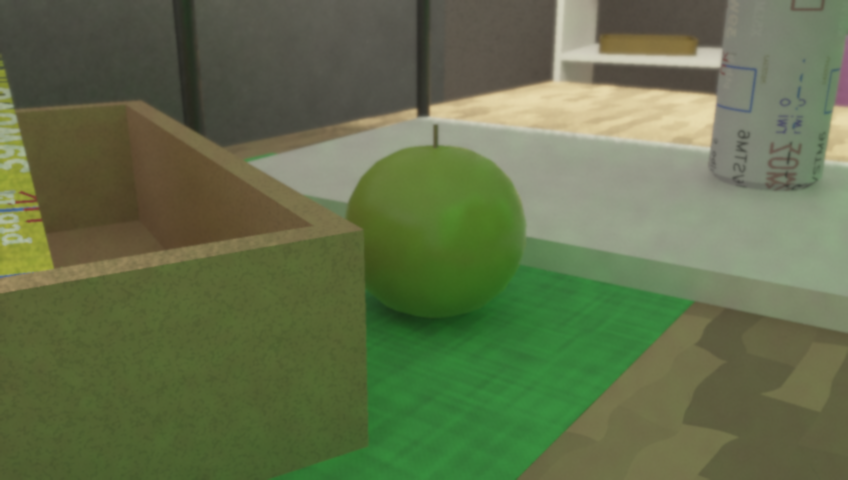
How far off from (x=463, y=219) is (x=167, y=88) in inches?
26.95

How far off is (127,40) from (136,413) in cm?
73.2

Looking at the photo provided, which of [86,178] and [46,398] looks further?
[86,178]

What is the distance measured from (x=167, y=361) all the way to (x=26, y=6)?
683mm

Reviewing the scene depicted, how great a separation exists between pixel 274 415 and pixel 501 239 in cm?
12.8

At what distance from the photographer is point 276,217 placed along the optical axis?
263 millimetres

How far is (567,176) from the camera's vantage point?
0.538 metres

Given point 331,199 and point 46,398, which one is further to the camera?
point 331,199

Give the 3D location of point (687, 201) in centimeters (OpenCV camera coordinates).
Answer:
(16.2, -2.4, 47.8)

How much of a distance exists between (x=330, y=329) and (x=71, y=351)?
72 mm

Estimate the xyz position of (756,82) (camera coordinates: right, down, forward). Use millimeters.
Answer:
(207, -98, 484)

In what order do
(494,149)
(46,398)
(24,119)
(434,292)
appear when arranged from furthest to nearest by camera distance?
(494,149)
(24,119)
(434,292)
(46,398)

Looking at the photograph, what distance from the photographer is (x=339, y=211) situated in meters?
0.479

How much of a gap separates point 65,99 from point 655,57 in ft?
4.045

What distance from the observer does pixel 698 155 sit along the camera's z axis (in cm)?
60.3

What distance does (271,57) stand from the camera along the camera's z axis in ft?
3.315

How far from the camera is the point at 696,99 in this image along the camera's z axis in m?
1.003

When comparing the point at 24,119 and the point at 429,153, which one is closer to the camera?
the point at 429,153

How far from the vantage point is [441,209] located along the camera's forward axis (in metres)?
0.312

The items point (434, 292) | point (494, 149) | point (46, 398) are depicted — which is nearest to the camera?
point (46, 398)

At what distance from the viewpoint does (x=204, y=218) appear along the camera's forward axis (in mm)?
346

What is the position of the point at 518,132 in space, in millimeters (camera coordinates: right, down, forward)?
(84, -96, 692)

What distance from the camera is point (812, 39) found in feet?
1.530
